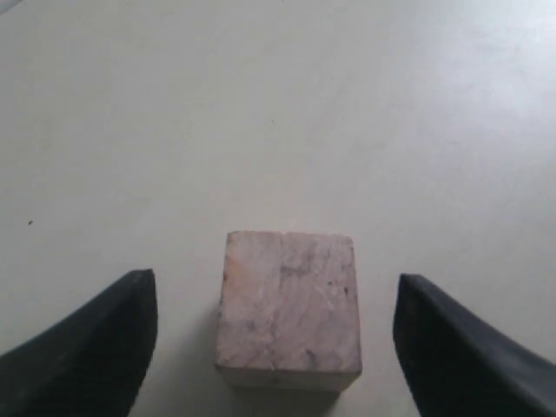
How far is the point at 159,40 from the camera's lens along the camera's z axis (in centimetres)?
23.8

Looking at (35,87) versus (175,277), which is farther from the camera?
(35,87)

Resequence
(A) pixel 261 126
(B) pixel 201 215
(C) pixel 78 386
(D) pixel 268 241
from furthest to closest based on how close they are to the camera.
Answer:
1. (A) pixel 261 126
2. (B) pixel 201 215
3. (D) pixel 268 241
4. (C) pixel 78 386

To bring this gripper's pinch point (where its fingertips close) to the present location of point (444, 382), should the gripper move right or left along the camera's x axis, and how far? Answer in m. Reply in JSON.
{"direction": "right", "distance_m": 0.033}

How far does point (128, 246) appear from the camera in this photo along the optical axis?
0.17 m

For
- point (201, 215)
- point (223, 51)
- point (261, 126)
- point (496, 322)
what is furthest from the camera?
point (223, 51)

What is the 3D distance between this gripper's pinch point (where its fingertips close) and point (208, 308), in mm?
49

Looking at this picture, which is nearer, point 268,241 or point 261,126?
point 268,241

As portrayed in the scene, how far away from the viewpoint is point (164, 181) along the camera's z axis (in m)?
0.19

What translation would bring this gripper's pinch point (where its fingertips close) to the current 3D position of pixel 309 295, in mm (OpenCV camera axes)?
(8, -2, 2)

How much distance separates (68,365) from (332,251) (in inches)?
3.05

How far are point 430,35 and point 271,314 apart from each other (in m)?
0.19

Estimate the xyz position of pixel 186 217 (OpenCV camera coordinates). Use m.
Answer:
(-0.038, 0.012, 0.179)

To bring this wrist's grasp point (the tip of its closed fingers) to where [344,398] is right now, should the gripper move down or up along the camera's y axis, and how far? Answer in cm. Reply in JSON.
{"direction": "down", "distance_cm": 3.7}

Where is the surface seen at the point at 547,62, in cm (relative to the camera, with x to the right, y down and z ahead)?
(14.4, -6.7, 22.9)

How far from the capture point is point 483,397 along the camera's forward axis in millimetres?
75

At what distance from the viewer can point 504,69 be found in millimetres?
227

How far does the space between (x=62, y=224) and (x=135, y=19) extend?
133 mm

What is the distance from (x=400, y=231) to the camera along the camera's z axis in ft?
0.58

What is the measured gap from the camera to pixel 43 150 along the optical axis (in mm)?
197

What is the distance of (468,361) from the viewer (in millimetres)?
80

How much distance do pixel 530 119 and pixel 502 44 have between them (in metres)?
0.05

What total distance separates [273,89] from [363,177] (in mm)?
68

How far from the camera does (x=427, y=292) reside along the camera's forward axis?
103mm

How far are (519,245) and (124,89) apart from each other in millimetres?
194

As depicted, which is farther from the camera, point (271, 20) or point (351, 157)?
point (271, 20)

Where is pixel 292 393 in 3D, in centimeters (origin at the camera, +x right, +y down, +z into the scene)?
(0.5, 6.8, 14.3)
